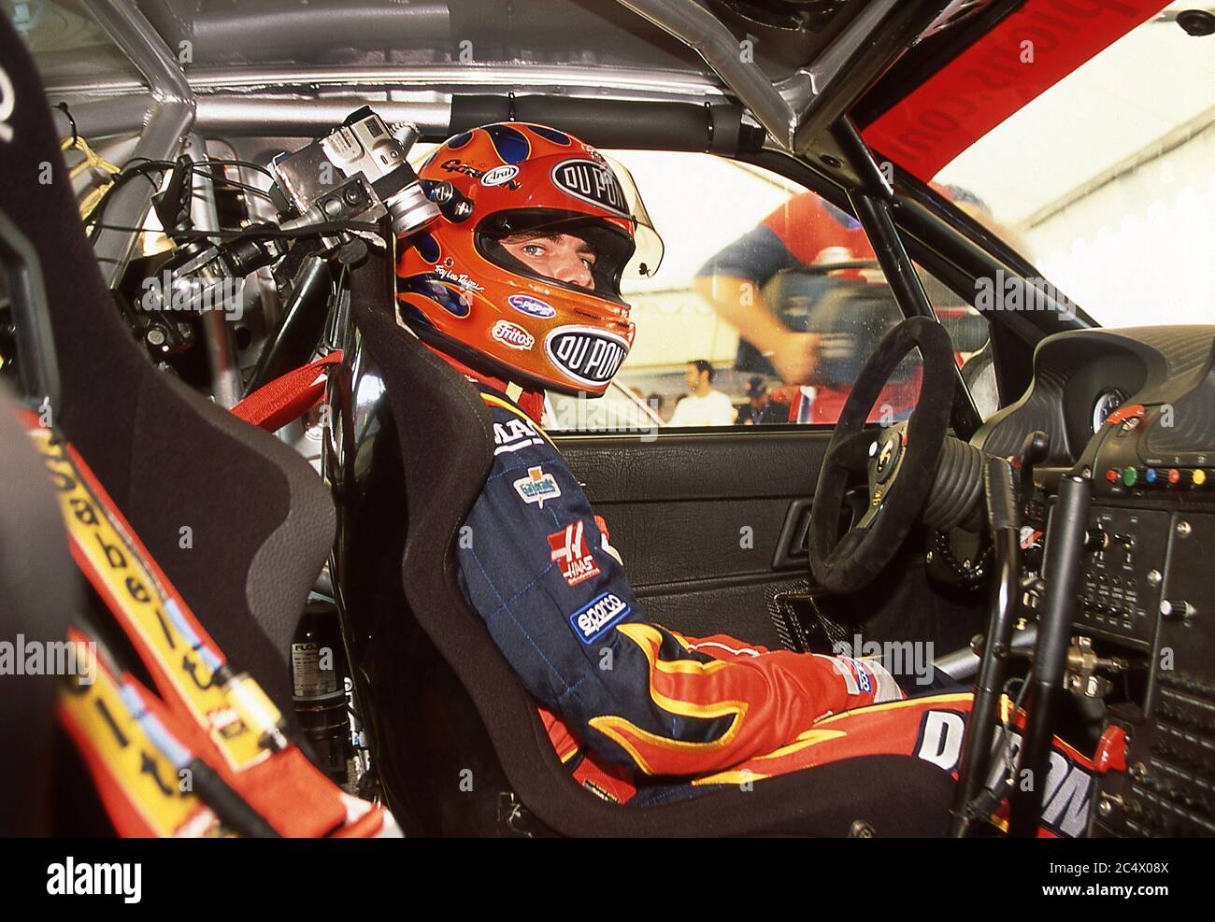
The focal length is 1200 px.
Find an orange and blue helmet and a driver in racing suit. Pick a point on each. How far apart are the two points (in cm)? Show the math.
Orange and blue helmet: at (506, 287), depth ≈ 133.9 cm
Driver in racing suit: at (537, 512), depth ≈ 117.6 cm
Offset across the image ≈ 24.9 cm
Depth offset = 133.9 - 117.6 = 16.3 cm
Distance = √(offset across the image² + depth offset²) = √(24.9² + 16.3²) = 29.8 cm
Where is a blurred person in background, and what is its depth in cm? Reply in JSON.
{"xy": [815, 304], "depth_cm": 235.4}
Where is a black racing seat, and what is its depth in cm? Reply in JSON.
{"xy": [456, 663], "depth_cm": 109.5}
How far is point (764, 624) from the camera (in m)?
1.777
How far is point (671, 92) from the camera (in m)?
1.872
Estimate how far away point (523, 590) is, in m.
1.143
